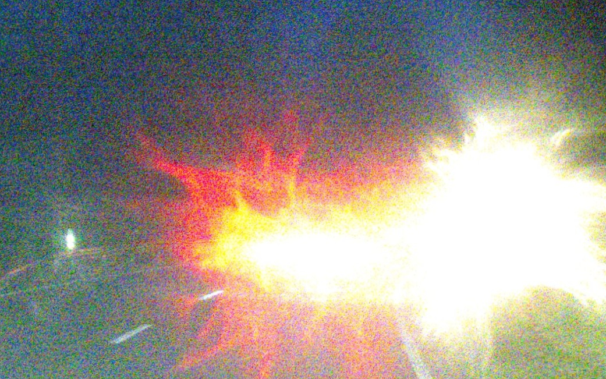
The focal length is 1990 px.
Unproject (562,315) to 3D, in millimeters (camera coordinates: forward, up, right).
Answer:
(22932, -1437, 2977)

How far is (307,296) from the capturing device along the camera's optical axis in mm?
28210

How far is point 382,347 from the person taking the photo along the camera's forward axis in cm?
2806

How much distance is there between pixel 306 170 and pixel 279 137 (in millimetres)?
607

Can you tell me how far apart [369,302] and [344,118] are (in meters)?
2.60

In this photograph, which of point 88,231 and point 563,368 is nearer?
point 563,368

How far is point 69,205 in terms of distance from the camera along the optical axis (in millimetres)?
58711

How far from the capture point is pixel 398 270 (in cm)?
2824

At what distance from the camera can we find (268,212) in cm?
2818

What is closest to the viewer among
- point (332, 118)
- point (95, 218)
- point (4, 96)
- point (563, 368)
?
point (563, 368)

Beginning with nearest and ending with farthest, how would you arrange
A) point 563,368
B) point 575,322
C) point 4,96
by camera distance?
point 563,368 → point 575,322 → point 4,96

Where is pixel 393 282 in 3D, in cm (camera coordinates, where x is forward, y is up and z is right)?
(2823, -130, 129)

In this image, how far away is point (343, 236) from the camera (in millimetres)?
28223

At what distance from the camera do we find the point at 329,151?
92.5 feet

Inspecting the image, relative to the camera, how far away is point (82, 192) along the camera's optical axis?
5901 cm

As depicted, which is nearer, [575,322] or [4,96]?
[575,322]

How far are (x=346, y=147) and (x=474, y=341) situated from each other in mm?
7639

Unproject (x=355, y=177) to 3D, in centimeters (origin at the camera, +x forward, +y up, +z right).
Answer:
(2824, 17, 75)

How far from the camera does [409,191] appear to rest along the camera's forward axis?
28.1m

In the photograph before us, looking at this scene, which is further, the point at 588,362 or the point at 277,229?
the point at 277,229

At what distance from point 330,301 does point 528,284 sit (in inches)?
201

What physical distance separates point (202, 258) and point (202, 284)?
388 millimetres

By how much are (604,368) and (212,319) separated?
37.4ft
